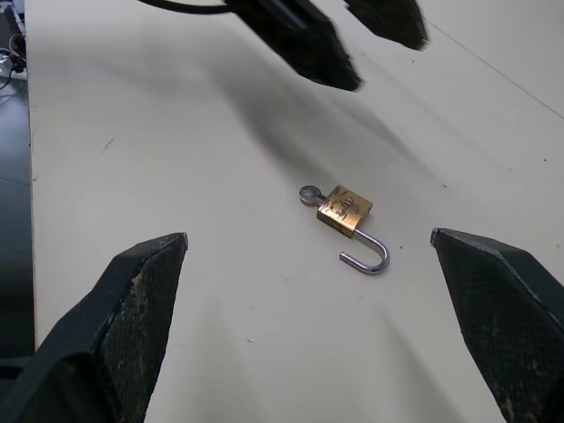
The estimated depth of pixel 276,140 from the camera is 239 mm.
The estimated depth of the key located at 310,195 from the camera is 212 mm.
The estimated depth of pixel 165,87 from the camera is 259 mm.
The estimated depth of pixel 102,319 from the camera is 60 mm.
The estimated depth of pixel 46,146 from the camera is 217 mm.
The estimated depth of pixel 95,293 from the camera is 65 mm.
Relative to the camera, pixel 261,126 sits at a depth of 246 mm.
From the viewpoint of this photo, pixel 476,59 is 334 mm away.
